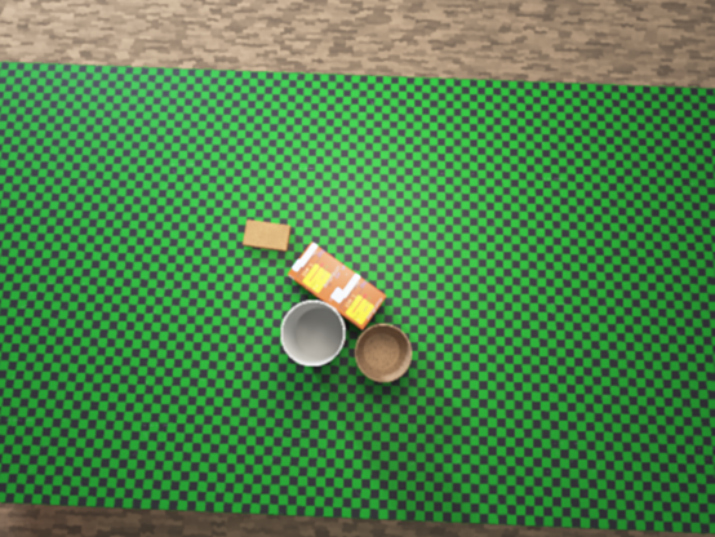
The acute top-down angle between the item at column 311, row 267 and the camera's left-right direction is 36°.
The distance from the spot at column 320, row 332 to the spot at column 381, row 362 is 12.0 centimetres.
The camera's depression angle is 83°.
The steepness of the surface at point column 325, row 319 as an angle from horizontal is 1°.
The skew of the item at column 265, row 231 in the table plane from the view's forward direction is 86°.
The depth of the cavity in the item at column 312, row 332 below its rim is 16.3 centimetres.
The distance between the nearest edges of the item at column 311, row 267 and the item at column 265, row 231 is 3.8 centimetres.
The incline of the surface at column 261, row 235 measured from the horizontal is 0°.
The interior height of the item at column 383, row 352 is 6.8 centimetres.
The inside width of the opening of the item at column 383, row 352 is 9.0 centimetres.
